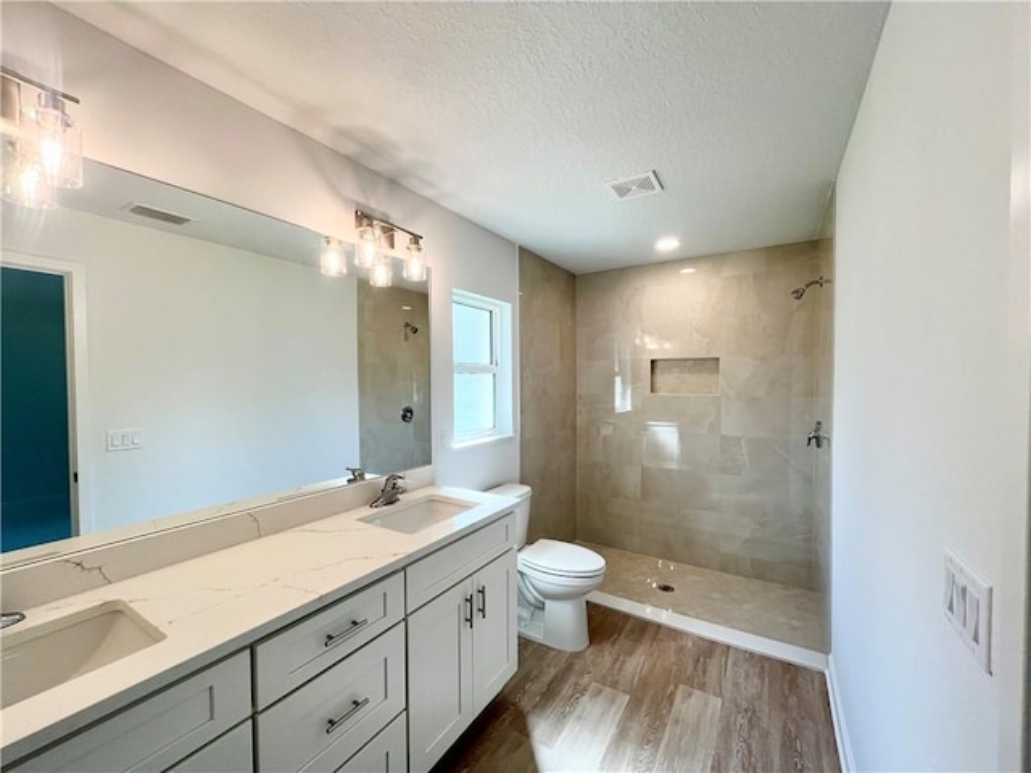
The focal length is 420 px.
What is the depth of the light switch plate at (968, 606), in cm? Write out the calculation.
Opposite edges: (948, 553), (990, 674)
True size ≈ 17.6 cm
Size in the image = √((990 − 948)² + (674 − 553)²) = 128 px
Depth = focal length × true size ÷ size in the image = 420 × 17.6 ÷ 128 = 57.8 cm
